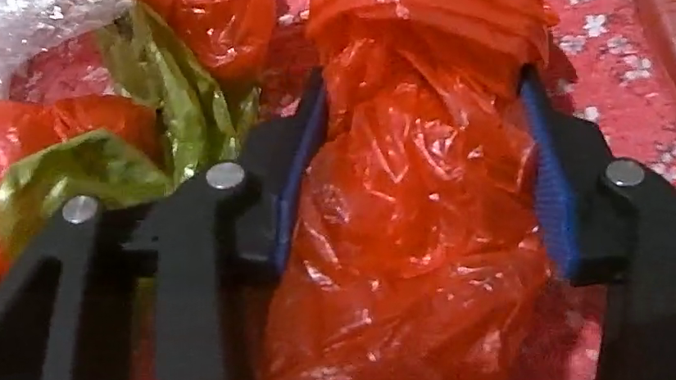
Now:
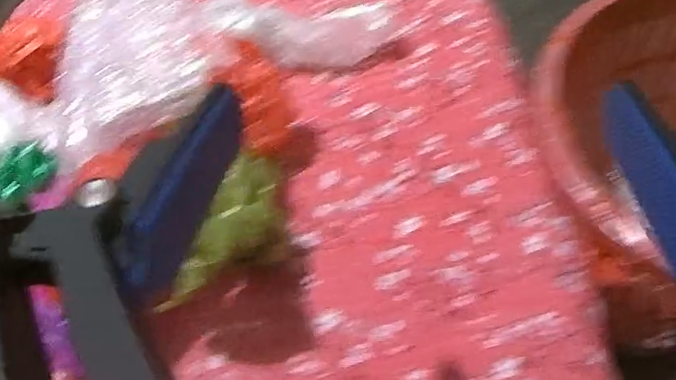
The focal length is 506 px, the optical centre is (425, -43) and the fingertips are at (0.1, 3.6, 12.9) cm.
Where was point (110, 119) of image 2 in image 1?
out of view
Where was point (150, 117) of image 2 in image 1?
[49, 28]
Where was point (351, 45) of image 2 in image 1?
out of view
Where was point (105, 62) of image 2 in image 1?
out of view
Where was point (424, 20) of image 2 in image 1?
out of view
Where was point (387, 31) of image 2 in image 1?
out of view
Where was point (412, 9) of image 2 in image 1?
out of view
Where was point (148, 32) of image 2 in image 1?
out of view
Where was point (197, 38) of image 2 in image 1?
out of view
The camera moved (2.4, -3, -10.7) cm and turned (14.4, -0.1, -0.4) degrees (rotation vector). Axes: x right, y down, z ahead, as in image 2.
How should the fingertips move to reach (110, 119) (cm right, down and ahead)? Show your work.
Same point in image 1: out of view, so can't triangulate
Estimated depth ≈ 20.5 cm
Right of the camera ≈ -15.6 cm
Down from the camera ≈ 8.0 cm
Offset = (right, down, depth) - fingertips = (-15.6, 8.0, 20.5) - (0.1, 3.6, 12.9) = (-15.7, 4.4, 7.6) cm
Between the fingers? no
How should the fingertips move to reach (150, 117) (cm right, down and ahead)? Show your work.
Same point in image 1: (49, 28)
Lens distortion: too large to triangulate
Estimated depth ≈ 21.6 cm
Right of the camera ≈ -13.7 cm
Down from the camera ≈ 8.0 cm
Offset = (right, down, depth) - fingertips = (-13.7, 8.0, 21.6) - (0.1, 3.6, 12.9) = (-13.8, 4.4, 8.7) cm
Between the fingers? no
